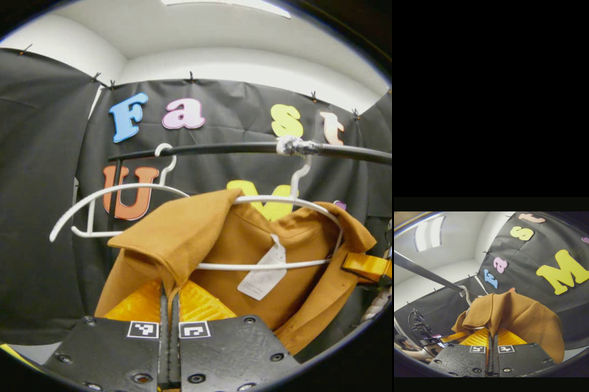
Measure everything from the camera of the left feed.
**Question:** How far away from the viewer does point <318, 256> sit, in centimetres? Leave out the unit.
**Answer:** 18.1

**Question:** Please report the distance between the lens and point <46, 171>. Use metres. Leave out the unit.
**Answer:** 0.590

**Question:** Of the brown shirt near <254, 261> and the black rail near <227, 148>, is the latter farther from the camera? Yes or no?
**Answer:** Yes.

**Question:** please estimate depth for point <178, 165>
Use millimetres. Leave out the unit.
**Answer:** 772

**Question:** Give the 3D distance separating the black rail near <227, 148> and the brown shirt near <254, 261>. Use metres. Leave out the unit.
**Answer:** 0.172

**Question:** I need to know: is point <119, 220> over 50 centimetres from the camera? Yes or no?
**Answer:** Yes.

